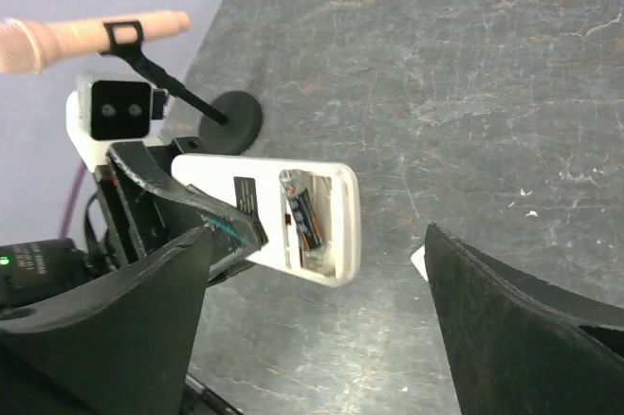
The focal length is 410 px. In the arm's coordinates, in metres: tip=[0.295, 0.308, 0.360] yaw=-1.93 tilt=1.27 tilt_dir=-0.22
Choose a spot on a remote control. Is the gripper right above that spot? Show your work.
Remote control: at (262, 214)
Spot straight below the gripper: (346, 251)
Offset right in the picture ≈ -0.044 m
Offset up in the picture ≈ 0.022 m
Picture right, in the arm's axes = (cos(yaw), sin(yaw)) = (cos(-1.93), sin(-1.93)) = (-0.352, -0.936)
Picture up, in the arm's axes = (-sin(yaw), cos(yaw)) = (0.936, -0.352)
Move = offset right × picture right + offset up × picture up = -0.044 × (-0.352, -0.936) + 0.022 × (0.936, -0.352) = (0.036, 0.033) m
Target = tip + move = (0.295, 0.308) + (0.036, 0.033) = (0.331, 0.341) m
Distance to move = √(0.036² + 0.033²) = 0.049 m
Lined up (within 0.02 m)? 0.049 ≥ 0.02, so no
